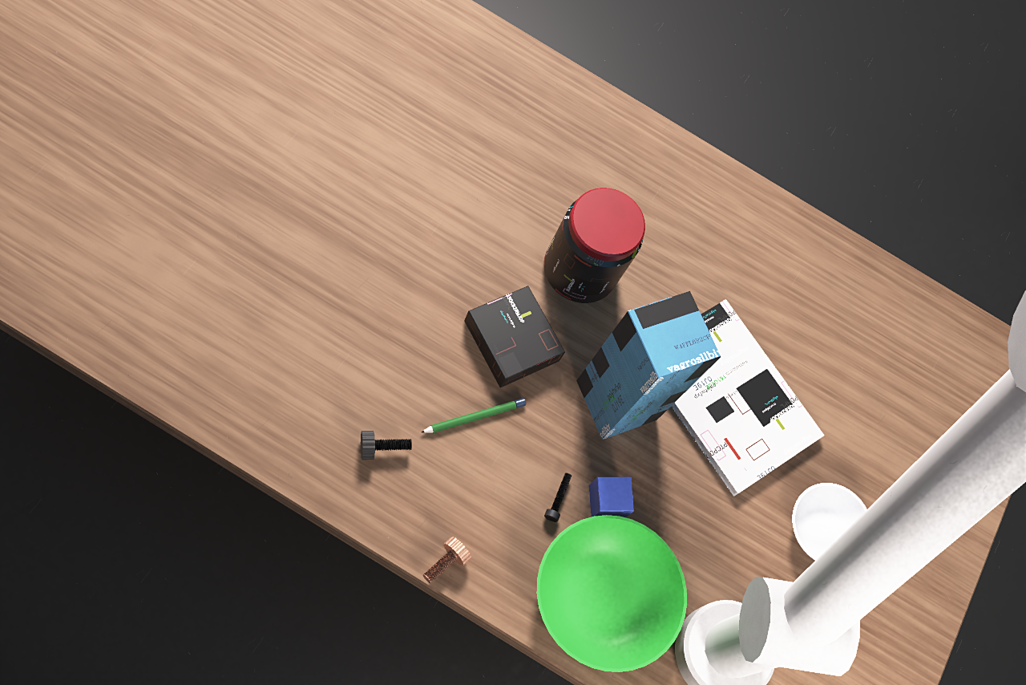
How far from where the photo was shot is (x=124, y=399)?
3.887ft

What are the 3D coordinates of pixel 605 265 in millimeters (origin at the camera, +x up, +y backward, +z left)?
(79, -1224, -94)

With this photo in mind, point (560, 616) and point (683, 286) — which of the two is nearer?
point (560, 616)

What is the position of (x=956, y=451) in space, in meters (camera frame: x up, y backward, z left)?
(-0.070, -0.773, -0.285)

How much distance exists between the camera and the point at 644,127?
141.7 cm

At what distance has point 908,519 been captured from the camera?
2.720 feet

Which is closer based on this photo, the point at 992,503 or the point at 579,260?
the point at 992,503

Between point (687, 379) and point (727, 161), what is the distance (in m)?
0.385

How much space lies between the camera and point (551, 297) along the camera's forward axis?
131.3 centimetres

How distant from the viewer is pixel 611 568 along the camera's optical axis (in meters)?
1.213

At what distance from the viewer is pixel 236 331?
4.033 feet

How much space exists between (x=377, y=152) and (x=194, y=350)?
30.3cm

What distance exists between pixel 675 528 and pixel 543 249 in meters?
0.338

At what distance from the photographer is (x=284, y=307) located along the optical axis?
124.9 cm

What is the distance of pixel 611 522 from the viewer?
3.945ft

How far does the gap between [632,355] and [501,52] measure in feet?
1.561

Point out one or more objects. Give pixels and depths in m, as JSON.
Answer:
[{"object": "jar", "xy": [594, 245], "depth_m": 1.209}, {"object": "bolt", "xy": [384, 444], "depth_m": 1.197}]

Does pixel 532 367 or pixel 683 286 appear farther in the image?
pixel 683 286
